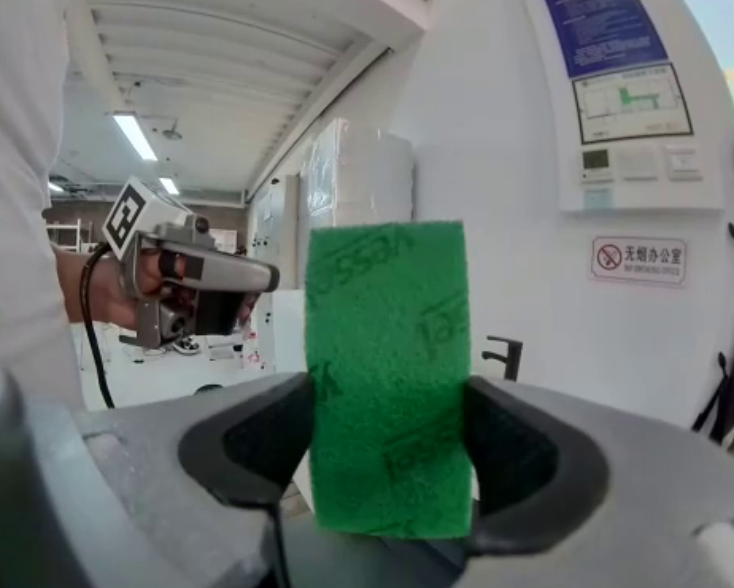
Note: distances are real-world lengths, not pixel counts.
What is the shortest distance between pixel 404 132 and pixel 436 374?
4.148 ft

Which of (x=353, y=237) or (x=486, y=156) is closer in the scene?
(x=353, y=237)

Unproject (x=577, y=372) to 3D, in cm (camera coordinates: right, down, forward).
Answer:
(59.2, 24.8, 53.8)

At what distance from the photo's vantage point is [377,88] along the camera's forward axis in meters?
1.17

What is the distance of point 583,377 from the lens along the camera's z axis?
521 mm

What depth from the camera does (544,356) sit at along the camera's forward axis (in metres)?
0.63

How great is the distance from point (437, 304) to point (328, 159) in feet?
2.96

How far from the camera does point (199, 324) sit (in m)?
0.23

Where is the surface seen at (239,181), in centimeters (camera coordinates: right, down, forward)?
(-251.5, -208.0, 405.0)

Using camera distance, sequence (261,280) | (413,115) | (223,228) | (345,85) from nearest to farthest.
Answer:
(261,280) → (413,115) → (345,85) → (223,228)

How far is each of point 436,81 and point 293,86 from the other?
158.3 cm

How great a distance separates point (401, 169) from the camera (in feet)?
3.04

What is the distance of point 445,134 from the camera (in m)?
0.82

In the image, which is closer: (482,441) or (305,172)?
(482,441)

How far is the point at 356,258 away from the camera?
3.75 inches

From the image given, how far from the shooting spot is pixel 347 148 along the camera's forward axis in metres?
0.78

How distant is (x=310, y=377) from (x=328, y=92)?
218.9cm

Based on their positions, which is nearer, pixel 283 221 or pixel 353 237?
pixel 353 237

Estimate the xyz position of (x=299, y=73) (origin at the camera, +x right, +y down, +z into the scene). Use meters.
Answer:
(-0.614, -1.804, 1.483)

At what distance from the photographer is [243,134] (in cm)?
247.2

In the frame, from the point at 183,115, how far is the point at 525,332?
347.2 centimetres

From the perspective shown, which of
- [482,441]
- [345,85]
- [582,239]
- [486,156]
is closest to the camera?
[482,441]

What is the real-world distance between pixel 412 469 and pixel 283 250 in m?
1.24
